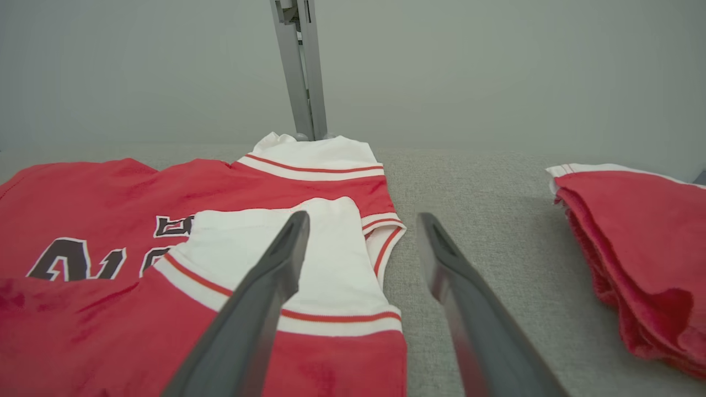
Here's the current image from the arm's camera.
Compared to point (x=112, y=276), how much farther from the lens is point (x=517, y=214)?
Close to 4.8 centimeters.
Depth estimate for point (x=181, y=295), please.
I'd say 16.5 centimeters.
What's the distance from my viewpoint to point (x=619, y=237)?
It's roughly 15.5 centimeters from the lens.
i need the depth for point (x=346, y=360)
13.2 centimeters or so.
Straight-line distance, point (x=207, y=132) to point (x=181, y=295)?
My estimate is 60.9 centimeters.
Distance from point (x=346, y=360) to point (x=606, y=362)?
Estimated: 14.7 centimeters.
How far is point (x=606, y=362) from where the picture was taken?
That's 14.5 centimeters.
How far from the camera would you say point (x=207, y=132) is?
Close to 67.3 centimeters.
